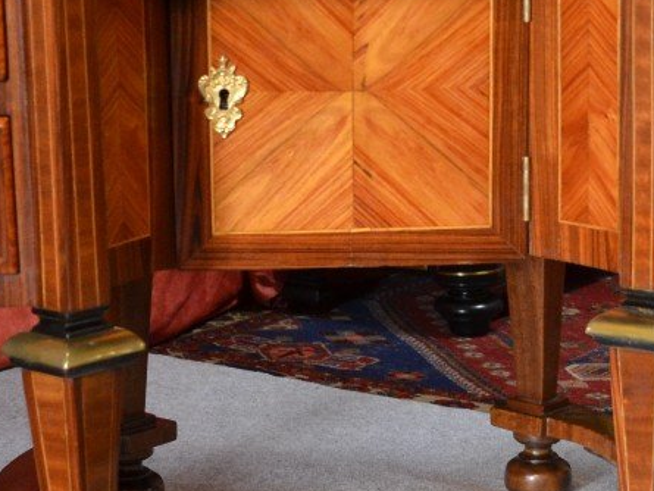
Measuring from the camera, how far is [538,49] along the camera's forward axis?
78.4 inches

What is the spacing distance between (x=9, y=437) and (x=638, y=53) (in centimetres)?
155

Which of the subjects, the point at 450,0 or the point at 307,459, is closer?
the point at 450,0

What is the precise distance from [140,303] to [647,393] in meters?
0.79

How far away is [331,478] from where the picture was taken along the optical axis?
2.63 metres

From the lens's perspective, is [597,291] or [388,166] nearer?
[388,166]

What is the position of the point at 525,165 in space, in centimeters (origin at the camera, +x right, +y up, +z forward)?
(24, 10, 203)

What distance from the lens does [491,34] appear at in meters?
2.00

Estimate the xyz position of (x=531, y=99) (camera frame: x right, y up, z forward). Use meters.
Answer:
(0.24, 0.17, 2.02)

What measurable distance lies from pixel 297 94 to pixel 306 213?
14 cm

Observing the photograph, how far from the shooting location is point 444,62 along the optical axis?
2.01 meters

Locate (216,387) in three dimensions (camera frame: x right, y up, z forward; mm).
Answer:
(-204, -263, 3189)

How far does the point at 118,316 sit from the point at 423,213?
0.46 meters

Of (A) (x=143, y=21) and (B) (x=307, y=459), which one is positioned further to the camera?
(B) (x=307, y=459)

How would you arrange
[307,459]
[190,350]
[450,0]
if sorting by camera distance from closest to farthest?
[450,0]
[307,459]
[190,350]

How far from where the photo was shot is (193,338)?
3619 millimetres

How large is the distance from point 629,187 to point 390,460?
111 centimetres

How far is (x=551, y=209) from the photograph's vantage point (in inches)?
79.1

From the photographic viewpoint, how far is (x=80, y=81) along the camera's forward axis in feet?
5.50

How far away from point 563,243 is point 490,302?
1591 millimetres

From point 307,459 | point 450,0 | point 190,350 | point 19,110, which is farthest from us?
point 190,350

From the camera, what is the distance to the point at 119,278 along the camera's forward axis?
1.95 metres

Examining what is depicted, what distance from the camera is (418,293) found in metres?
3.96
